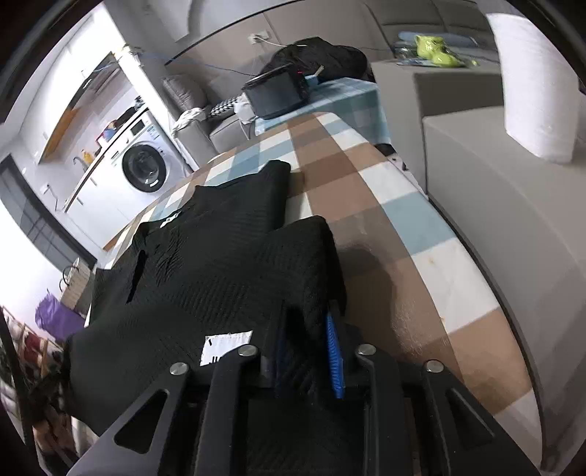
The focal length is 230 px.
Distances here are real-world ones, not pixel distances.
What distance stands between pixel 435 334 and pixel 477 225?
11.3cm

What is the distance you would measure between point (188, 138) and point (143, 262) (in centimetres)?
157.4

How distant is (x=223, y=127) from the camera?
147.2 centimetres

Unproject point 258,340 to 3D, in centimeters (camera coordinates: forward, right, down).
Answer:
(8.9, -1.8, 3.7)

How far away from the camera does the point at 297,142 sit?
1.197ft

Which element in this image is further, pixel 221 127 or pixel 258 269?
pixel 221 127

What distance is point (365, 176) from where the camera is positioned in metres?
0.232

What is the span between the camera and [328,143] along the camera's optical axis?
12.53 inches

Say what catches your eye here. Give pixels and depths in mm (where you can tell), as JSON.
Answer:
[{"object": "white label", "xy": [225, 348]}, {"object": "black case", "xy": [278, 95], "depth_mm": 888}]

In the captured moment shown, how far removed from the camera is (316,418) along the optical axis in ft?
0.317

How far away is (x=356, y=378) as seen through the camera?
0.218ft

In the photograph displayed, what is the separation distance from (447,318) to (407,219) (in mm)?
92

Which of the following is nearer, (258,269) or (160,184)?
(258,269)

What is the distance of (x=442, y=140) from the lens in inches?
6.15

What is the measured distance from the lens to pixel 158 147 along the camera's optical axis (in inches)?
61.73

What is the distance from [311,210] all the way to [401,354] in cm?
16.6

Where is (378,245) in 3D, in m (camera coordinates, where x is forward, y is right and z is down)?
(0.173, 0.062, -0.006)
